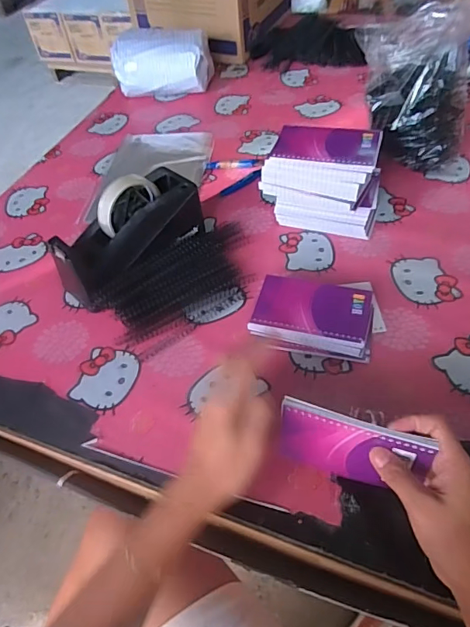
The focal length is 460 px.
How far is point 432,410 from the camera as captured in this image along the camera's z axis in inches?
18.62

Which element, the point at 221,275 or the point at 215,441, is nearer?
the point at 215,441

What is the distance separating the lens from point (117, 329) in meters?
0.568

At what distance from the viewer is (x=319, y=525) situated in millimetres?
411

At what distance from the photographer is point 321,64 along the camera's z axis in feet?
3.312

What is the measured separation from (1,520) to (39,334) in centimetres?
101.7

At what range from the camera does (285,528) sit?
41.4 cm

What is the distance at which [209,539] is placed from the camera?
0.451 m

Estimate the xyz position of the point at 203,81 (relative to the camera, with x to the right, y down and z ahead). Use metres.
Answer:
(-0.065, -0.477, 0.939)

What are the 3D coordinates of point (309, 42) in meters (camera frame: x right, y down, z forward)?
(0.170, -0.615, 1.034)

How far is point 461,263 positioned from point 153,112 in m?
0.687

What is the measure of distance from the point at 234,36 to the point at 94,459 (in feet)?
3.090

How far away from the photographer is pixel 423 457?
0.377 meters

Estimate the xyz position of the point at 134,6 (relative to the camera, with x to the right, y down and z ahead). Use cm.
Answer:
(-23.7, -72.3, 107.4)

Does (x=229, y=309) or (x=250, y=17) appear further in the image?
(x=250, y=17)

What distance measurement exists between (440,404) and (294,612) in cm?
88.7

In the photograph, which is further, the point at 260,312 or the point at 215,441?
the point at 260,312

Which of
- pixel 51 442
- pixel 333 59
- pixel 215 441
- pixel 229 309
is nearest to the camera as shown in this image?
pixel 215 441

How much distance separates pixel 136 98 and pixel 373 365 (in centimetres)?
80.0

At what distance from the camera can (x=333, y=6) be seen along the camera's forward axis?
7.402ft

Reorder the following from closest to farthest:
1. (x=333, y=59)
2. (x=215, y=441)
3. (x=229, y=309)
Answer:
(x=215, y=441), (x=229, y=309), (x=333, y=59)

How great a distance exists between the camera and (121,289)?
56.8 centimetres

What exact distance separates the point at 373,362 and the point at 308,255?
18.9 cm
